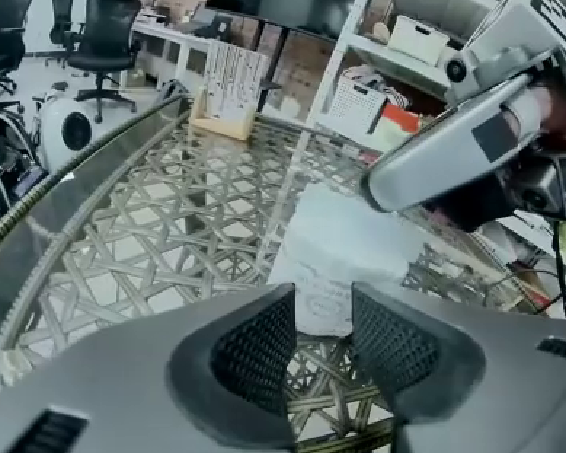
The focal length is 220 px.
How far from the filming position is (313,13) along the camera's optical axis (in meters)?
0.90

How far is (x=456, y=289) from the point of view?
242mm

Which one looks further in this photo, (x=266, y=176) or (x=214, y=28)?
(x=214, y=28)

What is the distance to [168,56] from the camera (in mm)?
2163

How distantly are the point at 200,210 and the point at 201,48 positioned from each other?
1.82 metres

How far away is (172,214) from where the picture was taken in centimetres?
21.0

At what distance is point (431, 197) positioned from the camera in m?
0.08

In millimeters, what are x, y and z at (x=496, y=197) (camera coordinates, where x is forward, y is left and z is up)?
(99, -134, 11)

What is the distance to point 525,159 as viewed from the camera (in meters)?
0.08

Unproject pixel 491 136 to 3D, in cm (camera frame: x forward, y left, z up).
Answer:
(6.2, -8.8, 3.5)

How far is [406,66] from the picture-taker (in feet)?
2.23

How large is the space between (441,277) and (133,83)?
322.1 cm

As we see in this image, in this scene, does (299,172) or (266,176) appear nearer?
(266,176)

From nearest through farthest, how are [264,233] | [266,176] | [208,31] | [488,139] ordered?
[488,139] → [264,233] → [266,176] → [208,31]

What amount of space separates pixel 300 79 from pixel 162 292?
6.221 feet

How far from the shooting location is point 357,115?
93.5 cm

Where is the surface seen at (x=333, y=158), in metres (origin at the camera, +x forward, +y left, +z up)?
(0.435, -0.105, 0.143)

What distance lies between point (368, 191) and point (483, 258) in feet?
1.28

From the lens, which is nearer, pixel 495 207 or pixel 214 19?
pixel 495 207

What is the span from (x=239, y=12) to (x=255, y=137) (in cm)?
146.1

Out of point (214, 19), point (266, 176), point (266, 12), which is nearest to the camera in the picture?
point (266, 176)

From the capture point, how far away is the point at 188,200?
9.09 inches

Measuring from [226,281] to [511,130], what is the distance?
0.20 meters
